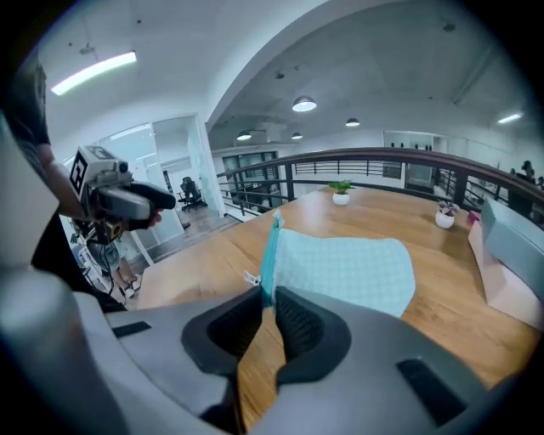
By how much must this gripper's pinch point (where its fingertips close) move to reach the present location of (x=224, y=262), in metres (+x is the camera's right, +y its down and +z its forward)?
(-0.098, 0.037, 0.164)

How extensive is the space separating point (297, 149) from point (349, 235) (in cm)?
713.0

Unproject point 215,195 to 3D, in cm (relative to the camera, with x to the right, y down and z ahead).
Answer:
(-123.1, -58.4, 264.9)

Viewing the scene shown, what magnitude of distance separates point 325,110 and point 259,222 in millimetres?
6014

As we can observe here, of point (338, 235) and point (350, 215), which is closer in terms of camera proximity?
point (338, 235)

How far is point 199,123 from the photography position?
1998mm

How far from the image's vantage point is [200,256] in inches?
12.09

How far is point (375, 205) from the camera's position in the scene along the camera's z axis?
0.406 metres

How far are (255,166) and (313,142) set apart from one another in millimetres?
5454

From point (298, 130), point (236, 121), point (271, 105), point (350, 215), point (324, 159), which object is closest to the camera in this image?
point (350, 215)

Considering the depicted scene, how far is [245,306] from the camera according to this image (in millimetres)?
79

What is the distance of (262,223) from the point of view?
42.0 centimetres

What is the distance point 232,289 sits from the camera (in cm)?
20.5

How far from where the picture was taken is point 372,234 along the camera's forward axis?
0.880 ft

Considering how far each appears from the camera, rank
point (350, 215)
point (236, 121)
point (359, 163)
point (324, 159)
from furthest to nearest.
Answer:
point (359, 163), point (236, 121), point (324, 159), point (350, 215)

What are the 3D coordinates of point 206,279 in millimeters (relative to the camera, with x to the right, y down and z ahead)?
(-133, 116, 232)

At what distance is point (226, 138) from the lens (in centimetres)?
421.0

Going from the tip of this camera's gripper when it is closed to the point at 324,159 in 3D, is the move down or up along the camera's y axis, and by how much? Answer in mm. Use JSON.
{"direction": "up", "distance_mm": 522}

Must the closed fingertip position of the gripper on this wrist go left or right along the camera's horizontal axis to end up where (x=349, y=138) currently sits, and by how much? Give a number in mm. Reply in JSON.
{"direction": "right", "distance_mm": 3232}

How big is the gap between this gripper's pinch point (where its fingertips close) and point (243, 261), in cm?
17.2

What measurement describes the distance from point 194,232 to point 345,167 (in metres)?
6.309

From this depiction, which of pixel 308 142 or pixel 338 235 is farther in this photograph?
pixel 308 142

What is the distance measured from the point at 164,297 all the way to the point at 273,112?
572.0cm

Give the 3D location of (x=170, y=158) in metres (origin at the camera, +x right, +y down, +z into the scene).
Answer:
(-3.120, -1.978, 3.115)

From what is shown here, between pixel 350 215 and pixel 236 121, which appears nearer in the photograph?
pixel 350 215

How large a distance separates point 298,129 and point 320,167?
7.155 feet

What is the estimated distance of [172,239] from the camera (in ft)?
7.545
